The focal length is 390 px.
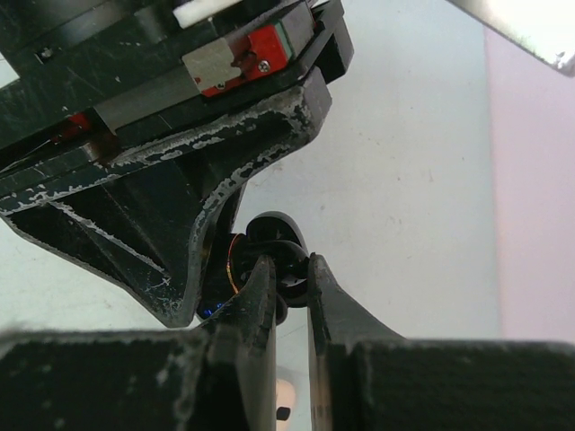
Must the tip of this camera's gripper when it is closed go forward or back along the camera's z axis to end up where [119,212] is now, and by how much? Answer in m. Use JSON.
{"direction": "back", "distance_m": 0.029}

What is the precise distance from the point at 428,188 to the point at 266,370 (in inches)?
19.97

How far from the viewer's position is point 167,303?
0.486 feet

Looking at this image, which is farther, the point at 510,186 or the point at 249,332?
the point at 510,186

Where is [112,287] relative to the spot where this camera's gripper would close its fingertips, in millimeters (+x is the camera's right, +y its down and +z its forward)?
(-135, 37, 147)

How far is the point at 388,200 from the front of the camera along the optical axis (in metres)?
0.484

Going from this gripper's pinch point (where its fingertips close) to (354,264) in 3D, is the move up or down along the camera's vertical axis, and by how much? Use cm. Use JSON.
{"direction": "down", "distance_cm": 3.9}

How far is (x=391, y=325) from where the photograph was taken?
1.603 feet

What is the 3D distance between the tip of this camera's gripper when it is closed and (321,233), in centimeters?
27.2

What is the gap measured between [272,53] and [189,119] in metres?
0.024

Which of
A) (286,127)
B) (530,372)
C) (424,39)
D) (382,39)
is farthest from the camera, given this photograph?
(424,39)

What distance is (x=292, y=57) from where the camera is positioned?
7.4cm

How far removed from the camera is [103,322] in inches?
11.50

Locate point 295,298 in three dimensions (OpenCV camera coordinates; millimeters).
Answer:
(3, 31, 142)

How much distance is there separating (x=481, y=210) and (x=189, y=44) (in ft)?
2.129

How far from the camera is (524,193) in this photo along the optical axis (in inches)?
24.10

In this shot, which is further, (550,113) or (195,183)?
(550,113)

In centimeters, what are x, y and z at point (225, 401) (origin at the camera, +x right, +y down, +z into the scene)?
(-0.8, 2.5, 5.1)

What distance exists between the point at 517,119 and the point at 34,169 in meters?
0.684

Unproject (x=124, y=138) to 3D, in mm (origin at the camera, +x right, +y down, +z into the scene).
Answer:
(-39, -18, 92)

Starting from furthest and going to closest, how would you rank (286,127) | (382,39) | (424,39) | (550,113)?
(550,113) > (424,39) > (382,39) > (286,127)

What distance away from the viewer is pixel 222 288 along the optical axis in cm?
15.0

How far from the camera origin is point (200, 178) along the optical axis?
0.325ft

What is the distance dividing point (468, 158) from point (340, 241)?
30.0 cm

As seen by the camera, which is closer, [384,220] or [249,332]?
[249,332]

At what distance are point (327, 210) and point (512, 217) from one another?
0.390 metres

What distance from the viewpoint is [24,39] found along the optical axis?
83 millimetres
